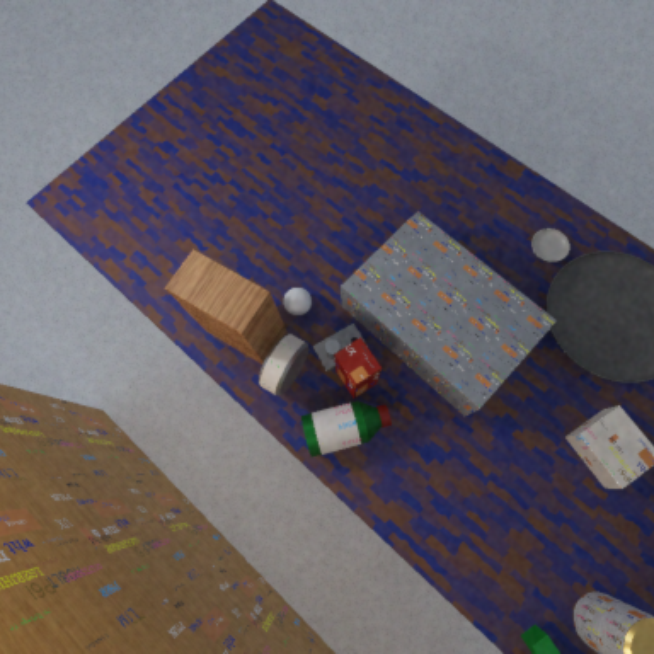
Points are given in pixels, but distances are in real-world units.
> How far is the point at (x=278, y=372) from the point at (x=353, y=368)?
approximately 0.103 m
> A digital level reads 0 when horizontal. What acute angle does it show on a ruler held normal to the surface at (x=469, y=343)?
approximately 90 deg
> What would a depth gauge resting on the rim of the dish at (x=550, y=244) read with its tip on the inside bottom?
approximately 0.008 m
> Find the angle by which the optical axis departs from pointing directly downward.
approximately 18 deg
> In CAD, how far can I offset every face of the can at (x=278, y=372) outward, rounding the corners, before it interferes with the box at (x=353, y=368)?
approximately 0.046 m
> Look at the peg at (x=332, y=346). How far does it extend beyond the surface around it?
approximately 0.033 m
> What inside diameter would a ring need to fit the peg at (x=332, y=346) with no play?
approximately 0.022 m
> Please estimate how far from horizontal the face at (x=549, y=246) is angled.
approximately 0 deg
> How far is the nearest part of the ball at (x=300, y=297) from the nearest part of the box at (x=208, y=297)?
approximately 0.027 m
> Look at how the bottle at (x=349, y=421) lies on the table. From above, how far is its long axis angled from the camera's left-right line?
approximately 14 deg
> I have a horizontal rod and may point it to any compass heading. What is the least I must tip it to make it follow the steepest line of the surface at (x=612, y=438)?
approximately 0 deg
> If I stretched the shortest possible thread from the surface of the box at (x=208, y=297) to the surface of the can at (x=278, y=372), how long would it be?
approximately 0.011 m
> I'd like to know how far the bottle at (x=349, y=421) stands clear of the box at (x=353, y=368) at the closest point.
approximately 0.009 m
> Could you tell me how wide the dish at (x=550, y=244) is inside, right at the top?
approximately 0.056 m
